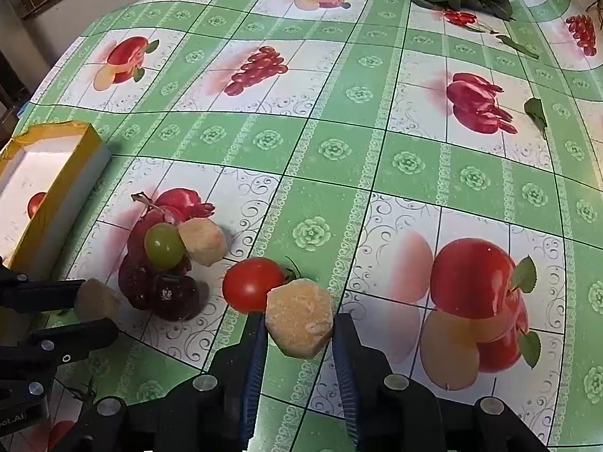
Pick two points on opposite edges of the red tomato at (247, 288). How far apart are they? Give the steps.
Physical span ≈ 3.0 cm
Edge pixels: (233, 308), (268, 259)
Apparent span = √((268 - 233)² + (308 - 259)²) = 60 px
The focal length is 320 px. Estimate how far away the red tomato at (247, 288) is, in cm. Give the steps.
Distance = focal length × physical span / apparent span = 320 × 3.0 / 60 = 16.0 cm
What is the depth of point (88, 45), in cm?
33.8
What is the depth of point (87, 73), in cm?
31.5
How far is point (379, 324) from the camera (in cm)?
16.3
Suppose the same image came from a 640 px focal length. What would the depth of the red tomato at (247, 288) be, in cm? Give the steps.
Distance = focal length × physical span / apparent span = 640 × 3.0 / 60 = 32.0 cm
